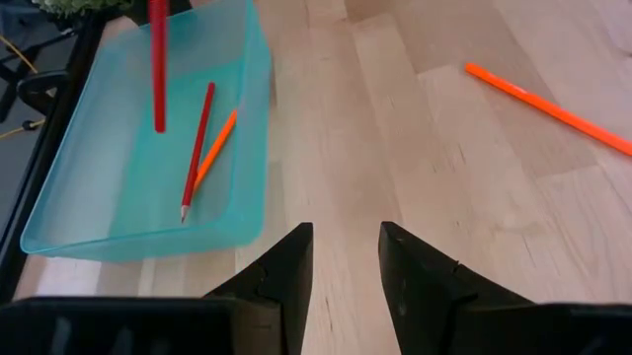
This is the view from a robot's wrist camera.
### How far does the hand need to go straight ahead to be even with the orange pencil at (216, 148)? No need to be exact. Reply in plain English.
Around 0.21 m to go.

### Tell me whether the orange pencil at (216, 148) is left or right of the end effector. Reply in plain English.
Going by the photo, left.

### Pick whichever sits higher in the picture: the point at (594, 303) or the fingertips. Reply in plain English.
In the picture, the fingertips appear higher than the point at (594, 303).

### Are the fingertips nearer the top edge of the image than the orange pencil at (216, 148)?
No.

